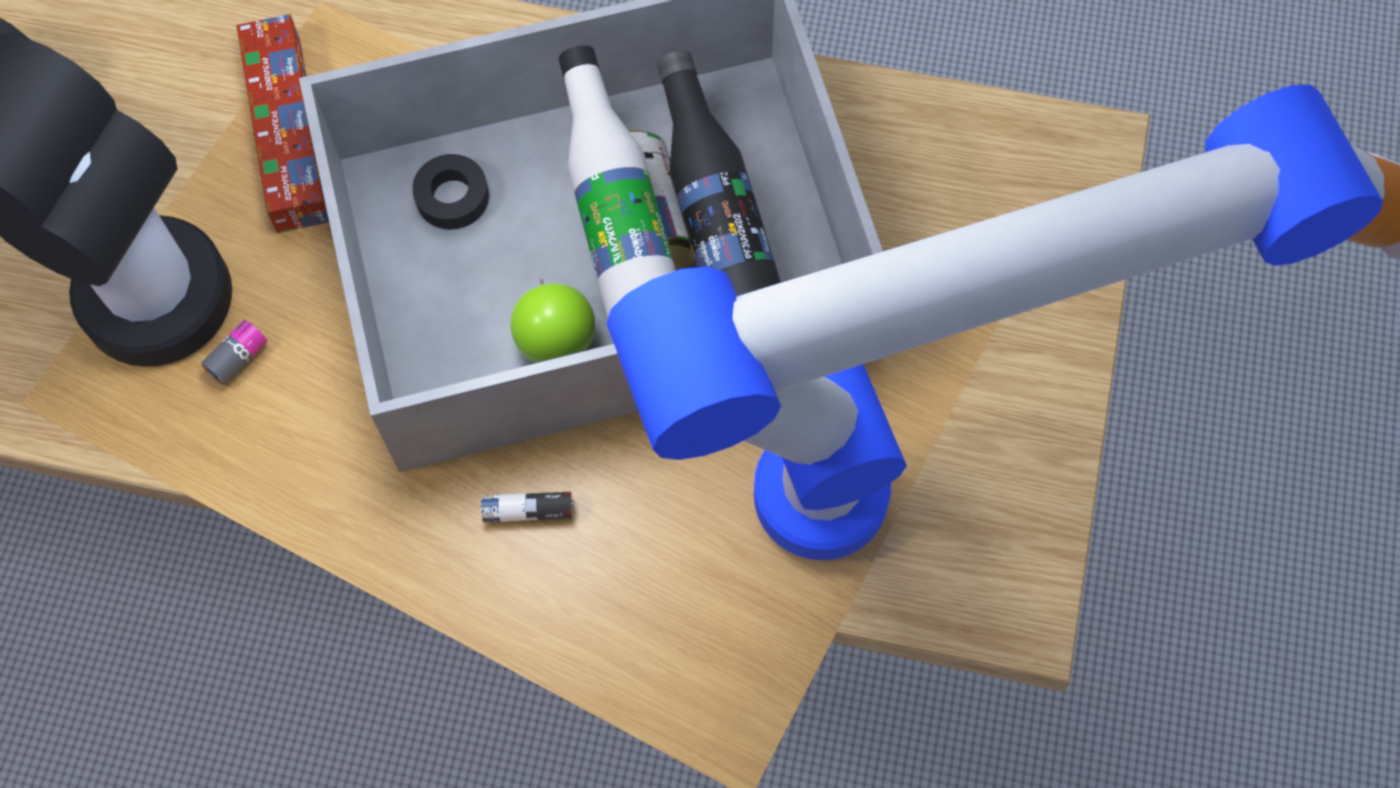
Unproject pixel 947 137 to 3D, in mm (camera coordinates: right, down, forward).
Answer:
(213, -220, 1478)

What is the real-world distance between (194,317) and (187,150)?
18.3 centimetres

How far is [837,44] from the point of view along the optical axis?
2.355 metres

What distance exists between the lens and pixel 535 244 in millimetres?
1439

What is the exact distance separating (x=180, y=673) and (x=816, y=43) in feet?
3.825

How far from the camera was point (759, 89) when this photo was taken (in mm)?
1496

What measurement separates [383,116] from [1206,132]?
1.280 meters

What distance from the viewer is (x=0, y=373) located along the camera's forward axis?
4.603 ft

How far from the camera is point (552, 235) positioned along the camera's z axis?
1.442 m

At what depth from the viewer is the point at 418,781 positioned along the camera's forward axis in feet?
6.476

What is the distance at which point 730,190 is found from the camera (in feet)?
4.408

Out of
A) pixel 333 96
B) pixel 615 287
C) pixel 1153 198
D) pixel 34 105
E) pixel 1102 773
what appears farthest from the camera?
pixel 1102 773

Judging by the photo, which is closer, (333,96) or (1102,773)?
(333,96)

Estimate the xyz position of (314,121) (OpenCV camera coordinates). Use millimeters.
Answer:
(-303, -214, 1352)

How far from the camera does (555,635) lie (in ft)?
4.305

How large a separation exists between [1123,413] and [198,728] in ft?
3.860

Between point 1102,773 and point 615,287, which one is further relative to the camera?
point 1102,773
